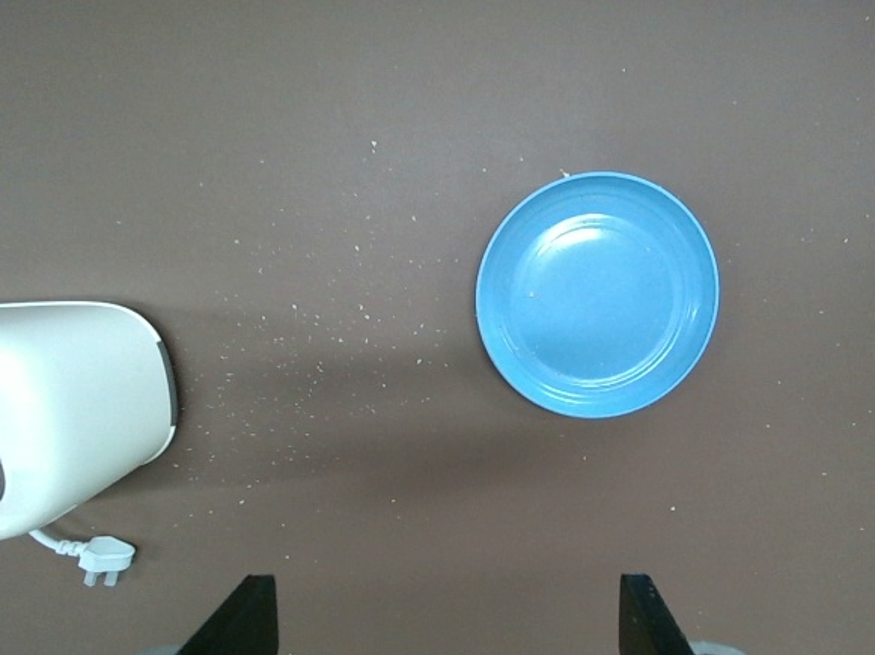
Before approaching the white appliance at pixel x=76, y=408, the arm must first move 24 cm left and 2 cm up.
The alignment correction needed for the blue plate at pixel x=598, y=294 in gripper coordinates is 10 cm right and 9 cm up.
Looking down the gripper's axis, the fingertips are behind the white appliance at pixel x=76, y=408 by 19 cm.
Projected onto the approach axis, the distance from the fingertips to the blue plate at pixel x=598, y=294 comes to 33 cm.
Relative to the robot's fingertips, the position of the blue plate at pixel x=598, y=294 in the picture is higher.
